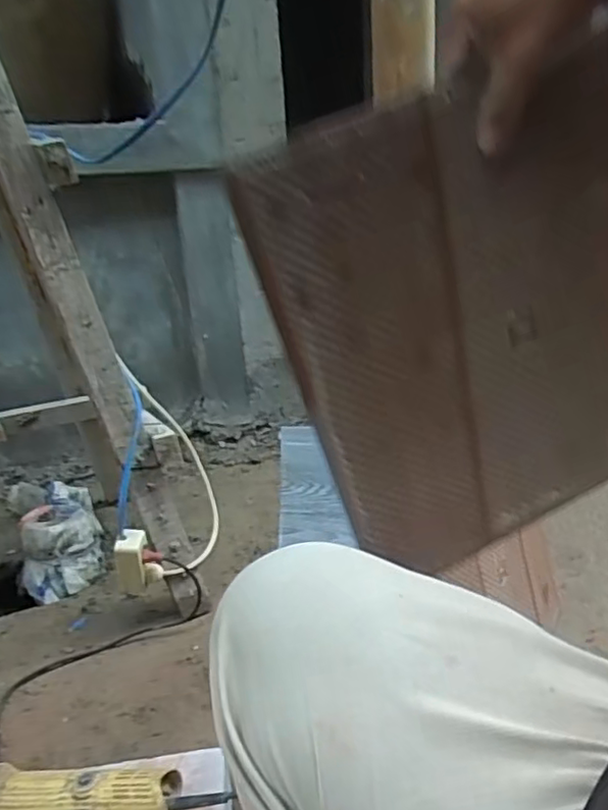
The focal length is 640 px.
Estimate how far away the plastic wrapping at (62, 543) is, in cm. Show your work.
Edges: (55, 480), (54, 603)
Real size: about 25.3 cm
Size in pixels = sqrt((55 - 54)^2 + (603 - 480)^2) = 123 px
Distance = focal length * real size / size in pixels = 640 * 25.3 / 123 = 131.6 cm
